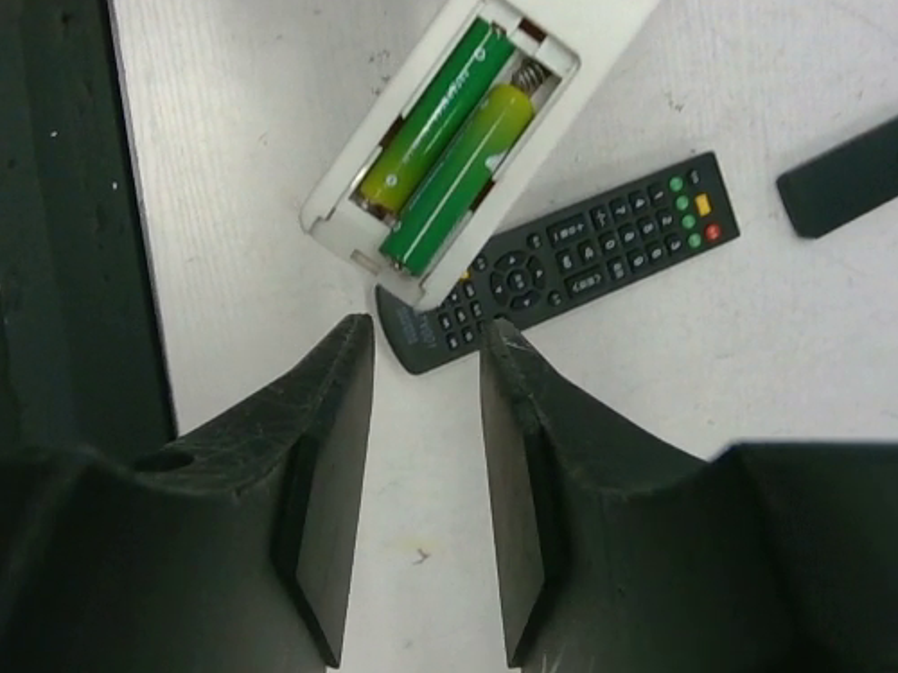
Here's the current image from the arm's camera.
Which of the green battery at (484, 51) or the black remote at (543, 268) leaves more empty space between itself and the top of the image?
=> The black remote
Which sideways direction, left or right, would not bring the gripper nearer to the black remote as the camera sees it?
=> Left
